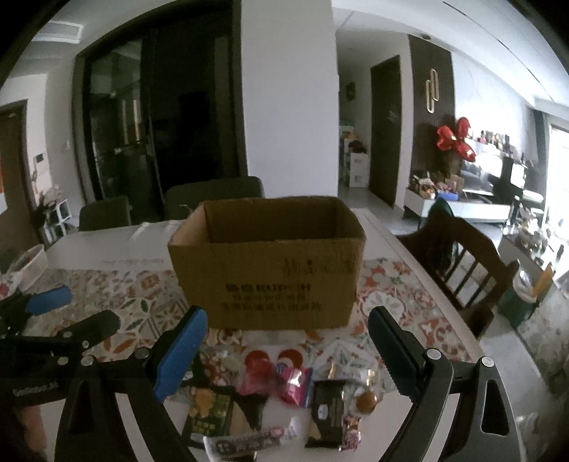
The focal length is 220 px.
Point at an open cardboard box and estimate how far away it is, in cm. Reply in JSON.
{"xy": [270, 273], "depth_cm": 24.6}
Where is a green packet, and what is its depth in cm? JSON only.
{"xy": [207, 412], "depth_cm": 18.3}
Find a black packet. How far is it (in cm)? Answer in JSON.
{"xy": [327, 409], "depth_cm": 19.0}
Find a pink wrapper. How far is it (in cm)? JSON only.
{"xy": [294, 384], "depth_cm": 21.6}
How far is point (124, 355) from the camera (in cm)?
24.2
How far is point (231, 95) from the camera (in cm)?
116.2
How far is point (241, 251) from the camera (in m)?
0.230
